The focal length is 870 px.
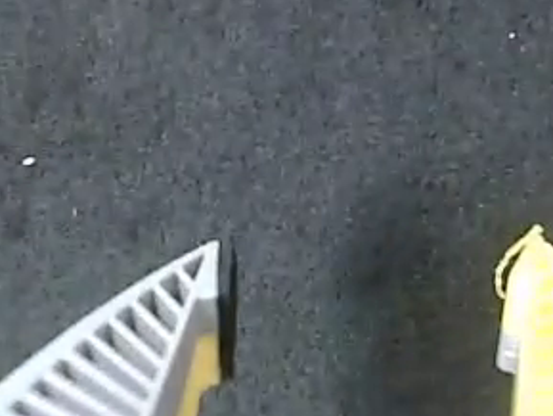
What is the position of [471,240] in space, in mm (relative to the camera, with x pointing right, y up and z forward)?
(32, -5, 146)

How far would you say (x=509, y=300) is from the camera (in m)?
0.115

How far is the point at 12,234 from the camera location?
16.5cm

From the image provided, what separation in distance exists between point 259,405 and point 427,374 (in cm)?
2.9

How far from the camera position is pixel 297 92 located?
15.4 cm

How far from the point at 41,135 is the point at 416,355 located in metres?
0.080

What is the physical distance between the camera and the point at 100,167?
0.162m

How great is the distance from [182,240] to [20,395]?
6.4cm

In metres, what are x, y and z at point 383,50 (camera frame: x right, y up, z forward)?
(0.019, 0.027, 0.151)

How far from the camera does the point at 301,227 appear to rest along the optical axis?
0.501 ft

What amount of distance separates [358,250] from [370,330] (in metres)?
0.014

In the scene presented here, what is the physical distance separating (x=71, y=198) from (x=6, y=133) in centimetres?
1.9

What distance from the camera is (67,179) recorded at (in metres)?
0.163

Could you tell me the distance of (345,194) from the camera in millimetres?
151

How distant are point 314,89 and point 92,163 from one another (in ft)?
0.145

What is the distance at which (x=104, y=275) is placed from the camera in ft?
0.527

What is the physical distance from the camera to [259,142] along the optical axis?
15.5 centimetres

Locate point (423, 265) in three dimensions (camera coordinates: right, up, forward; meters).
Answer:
(0.025, -0.010, 0.148)
